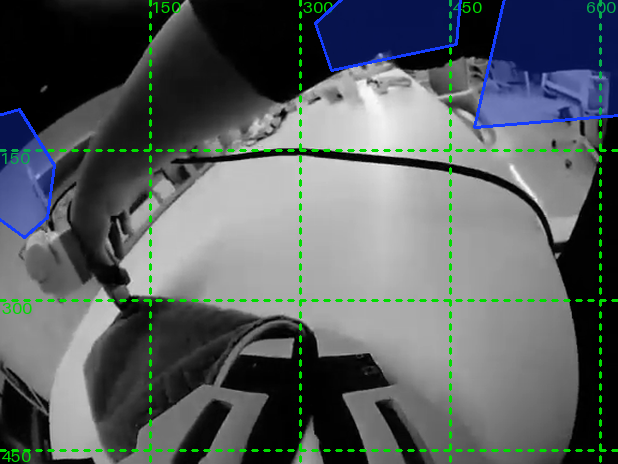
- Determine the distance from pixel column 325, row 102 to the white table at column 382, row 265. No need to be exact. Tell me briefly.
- About 1.11m.
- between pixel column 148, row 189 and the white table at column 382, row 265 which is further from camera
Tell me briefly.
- Looks like pixel column 148, row 189.
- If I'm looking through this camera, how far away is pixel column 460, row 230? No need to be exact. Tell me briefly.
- Looks like 0.13m.
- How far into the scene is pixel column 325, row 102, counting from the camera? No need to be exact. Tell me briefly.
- Somewhere near 1.03m.
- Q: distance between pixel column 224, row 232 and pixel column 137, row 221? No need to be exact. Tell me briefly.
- About 2.27m.
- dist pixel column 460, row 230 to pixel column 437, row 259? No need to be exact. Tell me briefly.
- Approximately 0.03m.
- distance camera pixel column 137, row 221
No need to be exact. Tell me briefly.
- 1.89m from the camera.
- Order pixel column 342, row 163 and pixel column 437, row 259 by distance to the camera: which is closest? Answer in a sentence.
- Pixel column 437, row 259 is nearer the lens.
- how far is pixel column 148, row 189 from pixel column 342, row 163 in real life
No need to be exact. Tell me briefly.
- 2.90m or so.
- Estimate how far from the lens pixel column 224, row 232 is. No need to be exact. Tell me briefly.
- Roughly 0.33m.
